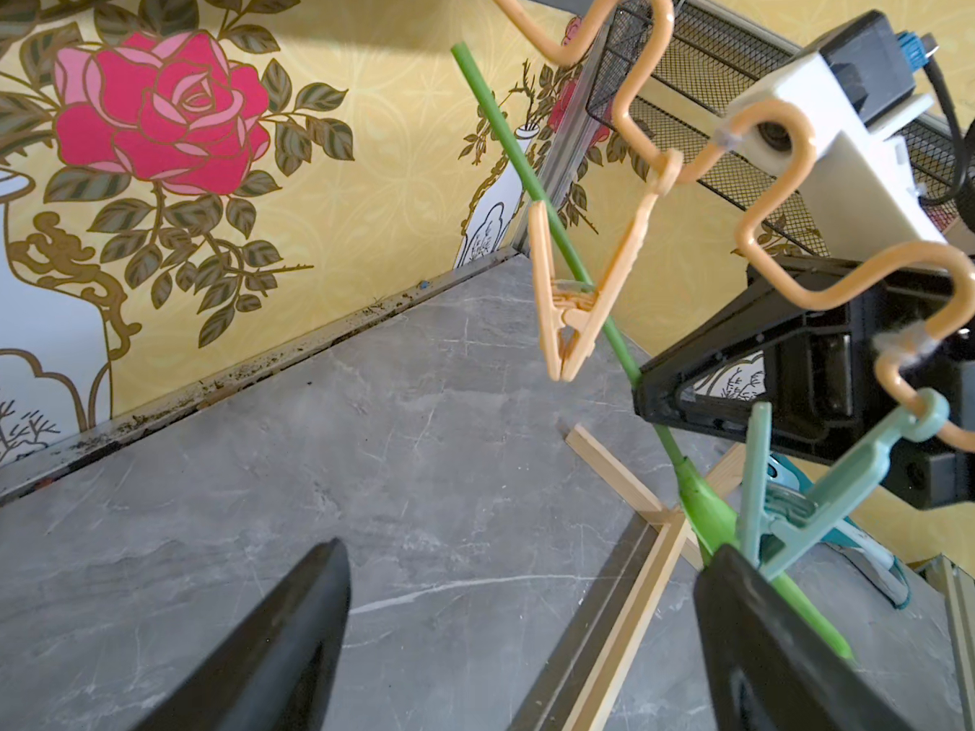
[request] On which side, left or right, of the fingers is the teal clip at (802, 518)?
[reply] With the gripper as reference, the teal clip at (802, 518) sits to the right.
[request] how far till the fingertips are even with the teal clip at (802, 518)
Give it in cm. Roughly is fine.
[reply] Measured along the approach axis, the fingertips are short of the teal clip at (802, 518) by 3 cm.
